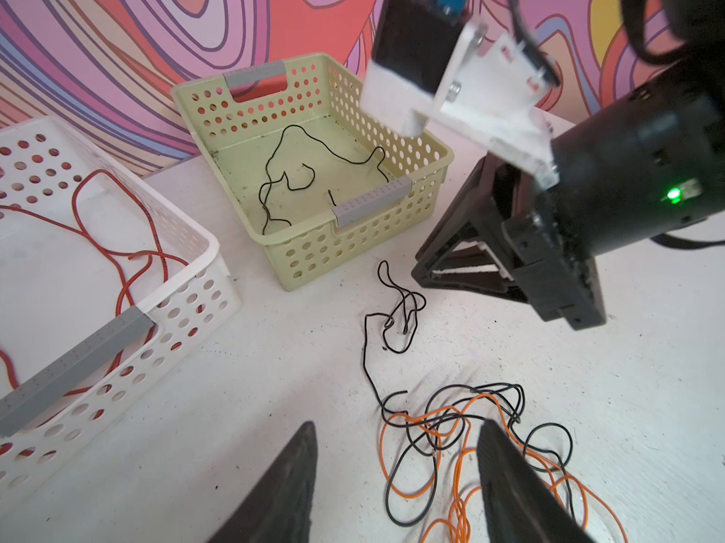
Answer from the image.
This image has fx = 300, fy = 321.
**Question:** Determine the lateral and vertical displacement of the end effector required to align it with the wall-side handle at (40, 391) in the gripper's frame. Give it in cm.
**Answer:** Left 19.4 cm / down 4.4 cm

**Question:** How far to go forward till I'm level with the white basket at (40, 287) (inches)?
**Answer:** 7.7 in

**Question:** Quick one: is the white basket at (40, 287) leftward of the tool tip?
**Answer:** Yep

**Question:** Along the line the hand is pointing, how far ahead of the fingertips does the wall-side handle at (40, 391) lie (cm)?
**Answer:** 6.1 cm

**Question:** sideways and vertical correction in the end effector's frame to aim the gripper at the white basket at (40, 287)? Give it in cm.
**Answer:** Left 34.1 cm / down 6.0 cm

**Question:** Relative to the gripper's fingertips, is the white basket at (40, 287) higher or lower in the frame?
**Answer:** Higher

